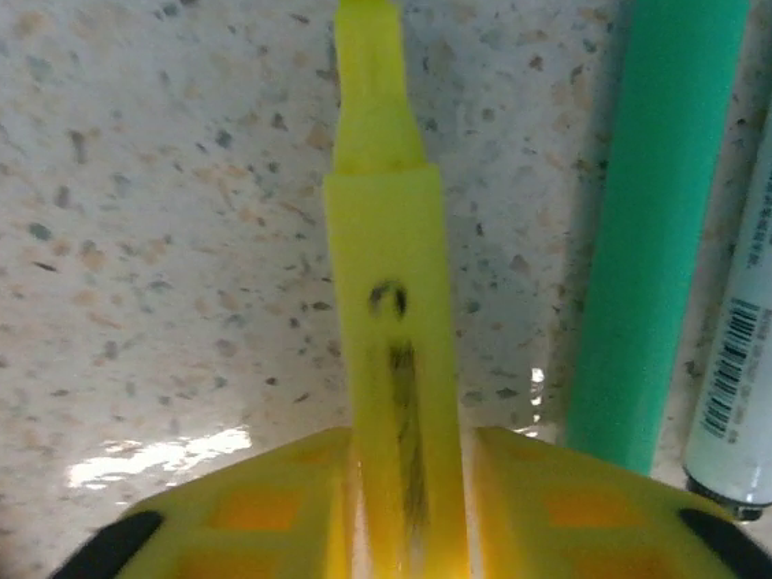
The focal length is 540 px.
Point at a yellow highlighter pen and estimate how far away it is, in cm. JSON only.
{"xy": [383, 195], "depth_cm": 7.0}
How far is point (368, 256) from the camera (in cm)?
7.2
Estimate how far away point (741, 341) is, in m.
0.087
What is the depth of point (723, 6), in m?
0.069
